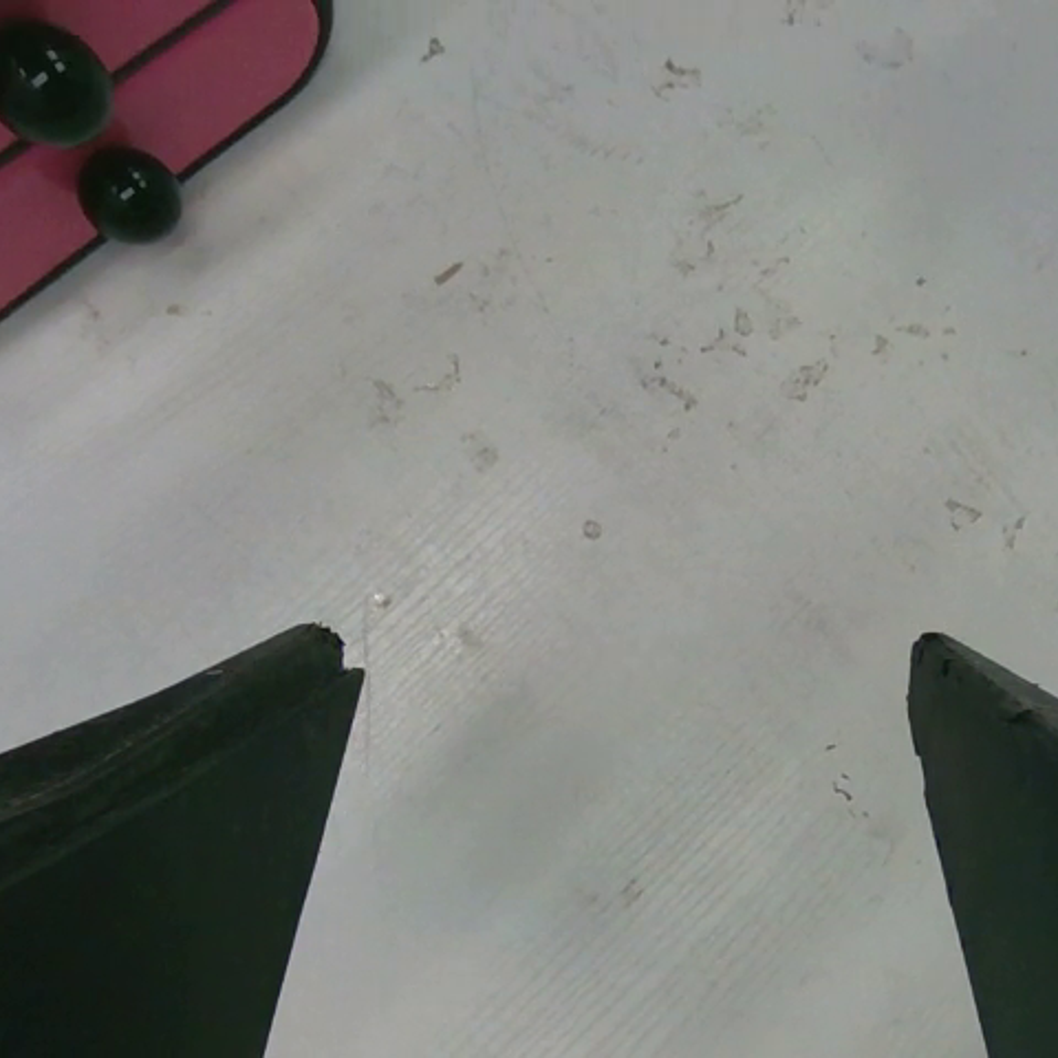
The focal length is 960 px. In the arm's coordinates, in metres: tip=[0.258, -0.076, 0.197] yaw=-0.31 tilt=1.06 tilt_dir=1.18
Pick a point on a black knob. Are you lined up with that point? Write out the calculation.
Black knob: at (47, 89)
Spot straight below the gripper: (563, 679)
Gap right in the picture ≈ -0.142 m
Gap up in the picture ≈ 0.146 m
Picture right, in the arm's axes = (cos(yaw), sin(yaw)) = (cos(-0.31), sin(-0.31)) = (0.952, -0.305)
Picture up, in the arm's axes = (-sin(yaw), cos(yaw)) = (0.305, 0.952)
Move = gap right × picture right + gap up × picture up = -0.142 × (0.952, -0.305) + 0.146 × (0.305, 0.952) = (-0.091, 0.182) m
Goal = tip + move = (0.258, -0.076) + (-0.091, 0.182) = (0.167, 0.106) m
Distance to move = √((-0.091)² + 0.182²) = 0.203 m
Lined up (within 0.02 m)? 0.203 ≥ 0.02, so no
